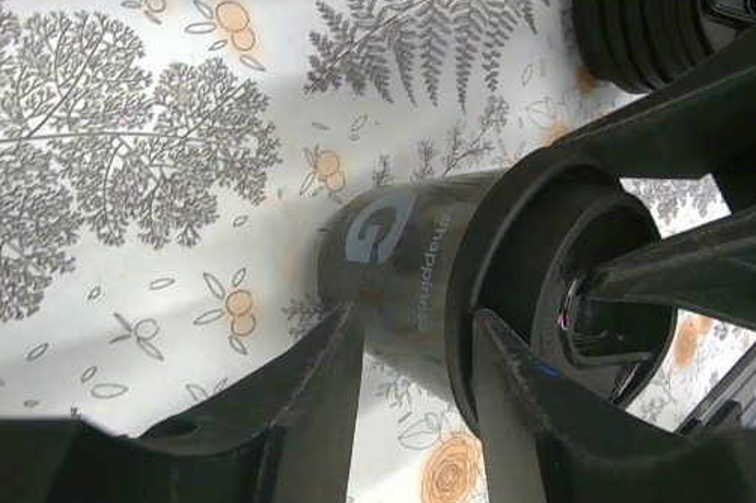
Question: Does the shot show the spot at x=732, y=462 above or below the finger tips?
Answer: below

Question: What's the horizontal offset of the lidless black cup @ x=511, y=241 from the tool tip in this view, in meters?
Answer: right 0.024 meters

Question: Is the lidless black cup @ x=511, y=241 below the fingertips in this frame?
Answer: no

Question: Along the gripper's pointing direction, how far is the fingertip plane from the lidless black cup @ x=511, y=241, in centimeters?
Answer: 1.3 centimeters

